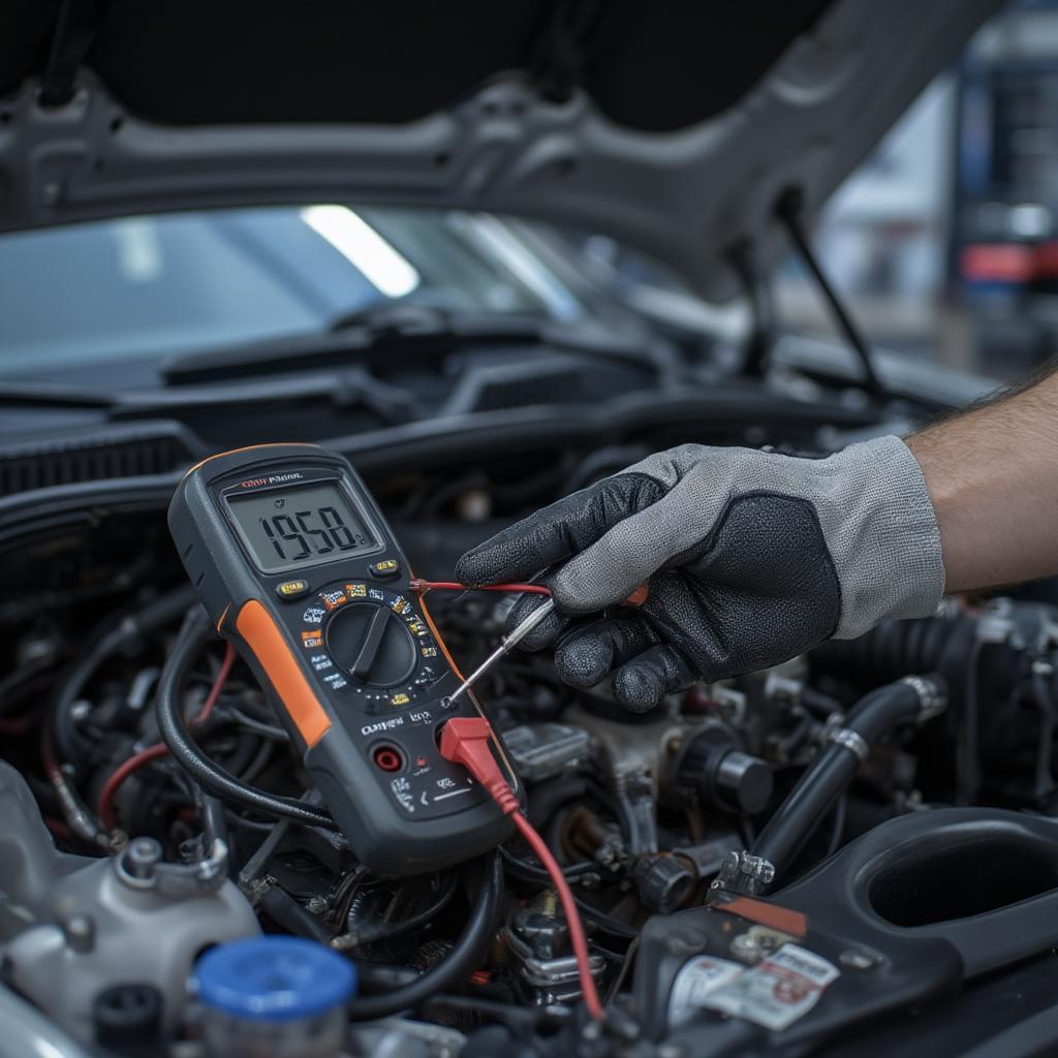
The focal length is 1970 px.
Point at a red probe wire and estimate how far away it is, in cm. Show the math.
Position in the image: (493, 780)
Edges: (457, 716), (603, 1017)
Size in pixels = √((603 − 457)² + (1017 − 716)²) = 335 px
Actual size ≈ 13.5 cm
Distance = focal length × actual size ÷ size in pixels = 1970 × 13.5 ÷ 335 = 79.4 cm
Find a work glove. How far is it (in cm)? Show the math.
Position in the image: (722, 564)
Edges: (465, 581), (934, 526)
Size in pixels = √((934 − 465)² + (581 − 526)²) = 472 px
Actual size ≈ 20.5 cm
Distance = focal length × actual size ÷ size in pixels = 1970 × 20.5 ÷ 472 = 85.6 cm
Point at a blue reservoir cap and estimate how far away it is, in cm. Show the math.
Position in the image: (273, 978)
Edges: (194, 974), (355, 978)
Size in pixels = √((355 − 194)² + (978 − 974)²) = 161 px
Actual size ≈ 5.6 cm
Distance = focal length × actual size ÷ size in pixels = 1970 × 5.6 ÷ 161 = 68.5 cm
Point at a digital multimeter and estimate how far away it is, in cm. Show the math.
Position in the image: (337, 648)
Edges: (235, 450), (450, 861)
Size in pixels = √((450 − 235)² + (861 − 450)²) = 464 px
Actual size ≈ 19.4 cm
Distance = focal length × actual size ÷ size in pixels = 1970 × 19.4 ÷ 464 = 82.4 cm
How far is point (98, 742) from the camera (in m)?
0.986
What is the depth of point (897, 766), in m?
1.079
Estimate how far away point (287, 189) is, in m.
1.238
